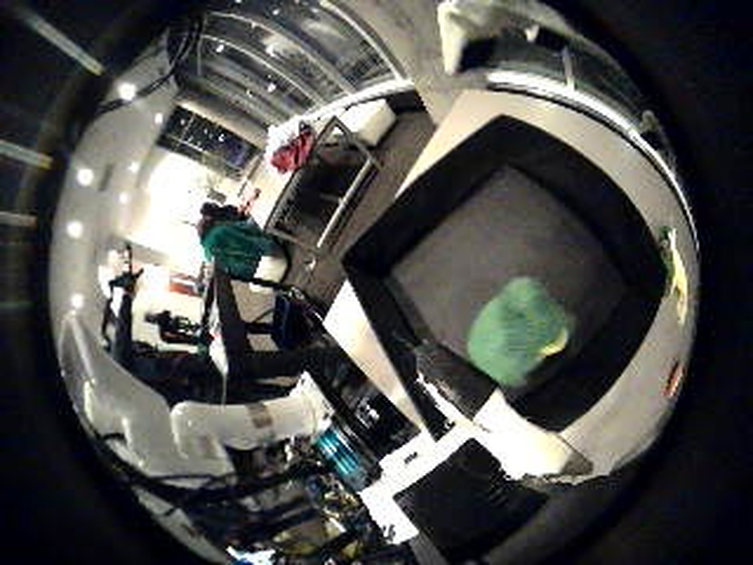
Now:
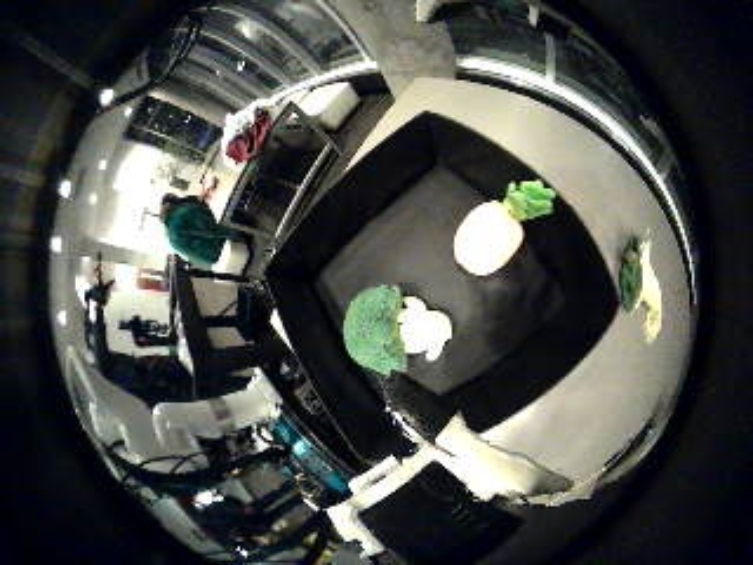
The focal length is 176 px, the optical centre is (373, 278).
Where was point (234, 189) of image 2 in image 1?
[278, 199]
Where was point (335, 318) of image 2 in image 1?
[409, 317]
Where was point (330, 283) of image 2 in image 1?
[402, 281]
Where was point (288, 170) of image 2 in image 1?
[328, 185]
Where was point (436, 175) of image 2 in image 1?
[505, 175]
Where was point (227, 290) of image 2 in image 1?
[263, 297]
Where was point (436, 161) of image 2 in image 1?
[503, 162]
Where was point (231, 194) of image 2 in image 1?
[275, 203]
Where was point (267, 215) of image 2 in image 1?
[306, 228]
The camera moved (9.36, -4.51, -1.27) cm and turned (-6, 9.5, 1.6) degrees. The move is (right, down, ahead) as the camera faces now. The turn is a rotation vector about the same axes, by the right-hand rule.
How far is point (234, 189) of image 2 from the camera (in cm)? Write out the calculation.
Same point in image 1: (278, 199)
Lens distortion: too large to triangulate
Estimated depth ≈ 88.2 cm
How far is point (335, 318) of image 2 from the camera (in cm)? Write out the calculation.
Same point in image 1: (409, 317)
Lens distortion: small
Corrected for the turn = (409, 317) rotated by (6, -9.5, -1.6) degrees = (380, 297)
Shift in x = 380 - 335 = 45 px
Pixels from centre = 380 - 373 = 7 px
Depth = (focal length * move right - pixels from centre * move ahead) / shift = (176 * 9.36 - 7 * (-1.27)) / 45 = (1647.36 - (-8.89)) / 45 = 1656.25 / 45 = 36.8 cm
